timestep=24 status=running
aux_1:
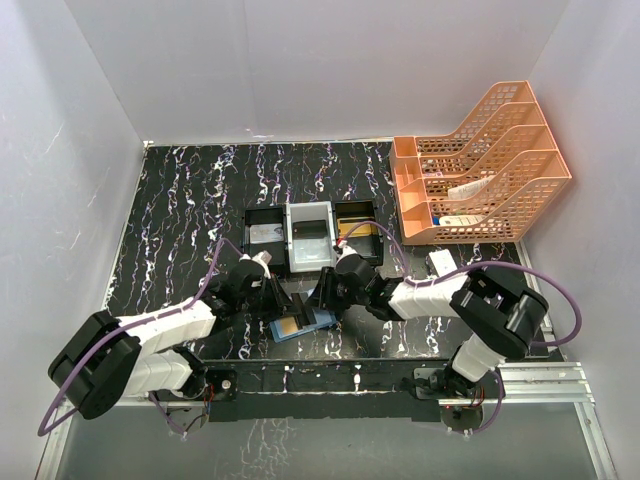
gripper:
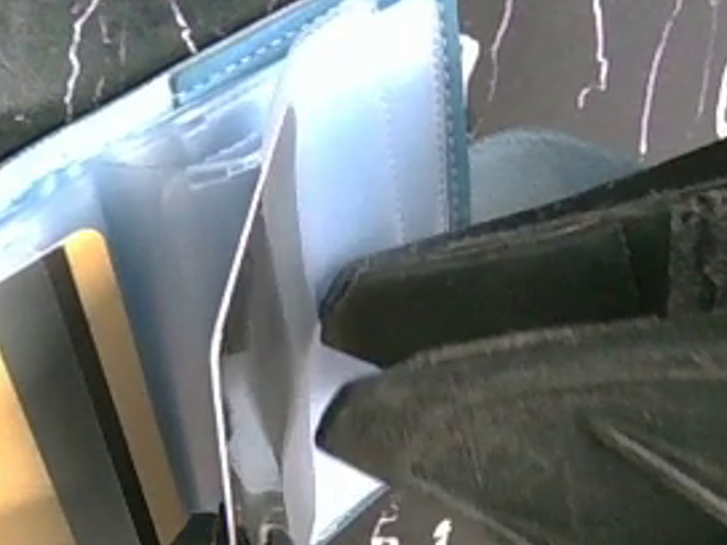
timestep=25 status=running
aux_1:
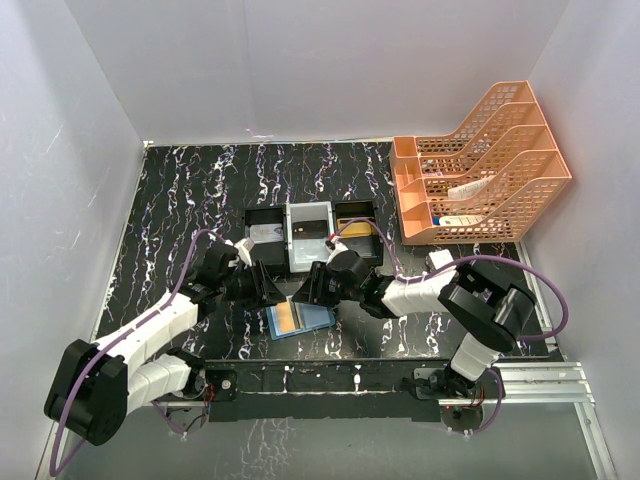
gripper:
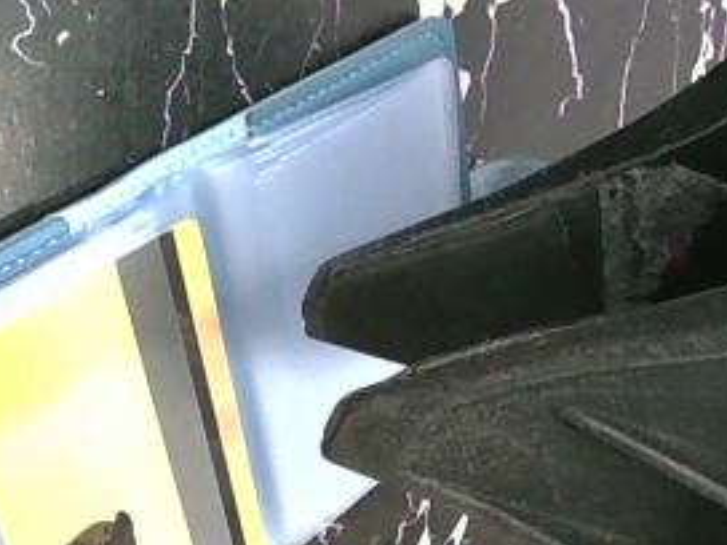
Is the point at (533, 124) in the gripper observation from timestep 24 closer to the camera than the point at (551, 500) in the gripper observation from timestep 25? no
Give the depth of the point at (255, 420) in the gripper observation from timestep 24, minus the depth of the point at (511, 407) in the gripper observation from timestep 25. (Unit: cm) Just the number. -2.4
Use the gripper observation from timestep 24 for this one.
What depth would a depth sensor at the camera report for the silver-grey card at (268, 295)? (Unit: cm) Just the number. 14.1
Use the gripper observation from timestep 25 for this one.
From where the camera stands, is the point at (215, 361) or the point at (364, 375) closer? point at (215, 361)
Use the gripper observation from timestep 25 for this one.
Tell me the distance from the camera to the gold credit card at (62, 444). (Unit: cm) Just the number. 17.2
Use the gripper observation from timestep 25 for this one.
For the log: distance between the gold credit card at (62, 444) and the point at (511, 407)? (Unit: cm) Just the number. 7.5
